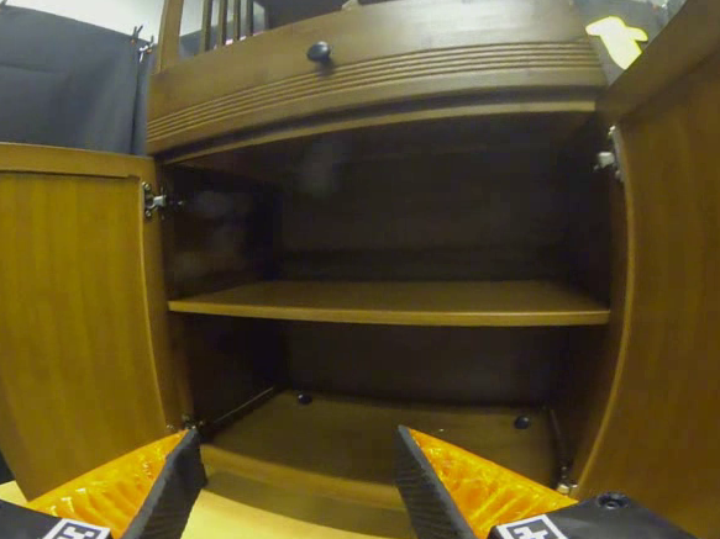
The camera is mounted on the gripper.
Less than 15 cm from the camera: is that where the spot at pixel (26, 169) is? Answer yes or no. No.
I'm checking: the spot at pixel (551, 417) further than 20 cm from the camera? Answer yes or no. Yes.
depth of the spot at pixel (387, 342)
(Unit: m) 0.738 m.
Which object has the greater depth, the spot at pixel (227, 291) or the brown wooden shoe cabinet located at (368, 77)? The spot at pixel (227, 291).
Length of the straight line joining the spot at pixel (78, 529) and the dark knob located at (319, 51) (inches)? 18.9 in.
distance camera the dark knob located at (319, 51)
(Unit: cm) 38.4 cm.
